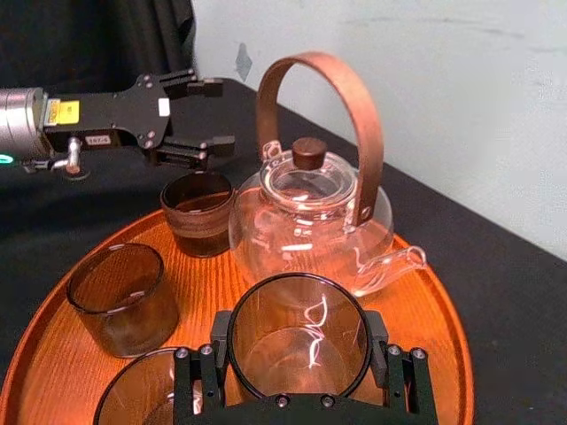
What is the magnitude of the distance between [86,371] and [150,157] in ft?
0.555

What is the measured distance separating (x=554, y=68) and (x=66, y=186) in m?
0.544

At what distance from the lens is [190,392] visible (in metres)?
0.141

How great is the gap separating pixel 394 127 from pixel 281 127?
197 millimetres

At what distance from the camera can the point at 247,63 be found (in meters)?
0.722

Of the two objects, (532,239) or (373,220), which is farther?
(532,239)

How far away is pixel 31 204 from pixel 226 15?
1.785ft

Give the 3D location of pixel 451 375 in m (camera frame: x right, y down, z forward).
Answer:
(0.116, 0.110, 0.241)

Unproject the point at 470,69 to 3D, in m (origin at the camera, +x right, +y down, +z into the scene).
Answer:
(0.186, -0.150, 0.348)

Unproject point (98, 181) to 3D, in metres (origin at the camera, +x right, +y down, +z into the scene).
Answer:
(-0.247, -0.048, 0.459)

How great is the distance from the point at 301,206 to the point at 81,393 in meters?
0.201

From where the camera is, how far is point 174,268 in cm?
33.1

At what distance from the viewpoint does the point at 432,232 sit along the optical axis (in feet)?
1.201

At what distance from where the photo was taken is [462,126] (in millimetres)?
377

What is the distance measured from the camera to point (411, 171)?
45.9 centimetres

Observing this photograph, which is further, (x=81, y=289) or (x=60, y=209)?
(x=60, y=209)

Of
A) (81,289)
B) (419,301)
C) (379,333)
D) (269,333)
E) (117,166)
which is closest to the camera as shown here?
(379,333)

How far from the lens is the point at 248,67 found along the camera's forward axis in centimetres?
72.4

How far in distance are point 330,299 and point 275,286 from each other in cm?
3.0

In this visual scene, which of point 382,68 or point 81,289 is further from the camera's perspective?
point 382,68

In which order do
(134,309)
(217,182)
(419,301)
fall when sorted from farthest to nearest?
(217,182), (419,301), (134,309)

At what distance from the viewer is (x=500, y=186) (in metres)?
0.366

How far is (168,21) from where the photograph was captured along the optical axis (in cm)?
85.7
